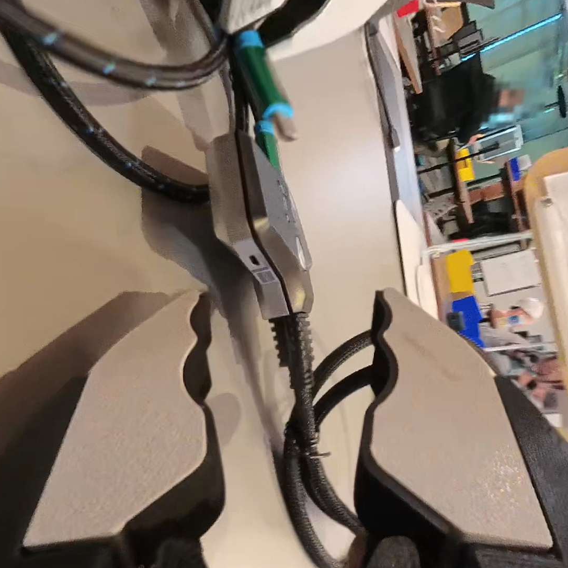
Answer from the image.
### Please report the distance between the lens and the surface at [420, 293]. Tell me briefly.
Somewhere near 19.9 inches.

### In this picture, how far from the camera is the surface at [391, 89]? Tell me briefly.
Roughly 25.2 inches from the viewpoint.

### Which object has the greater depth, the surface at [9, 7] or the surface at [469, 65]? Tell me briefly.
The surface at [469, 65], I'd say.

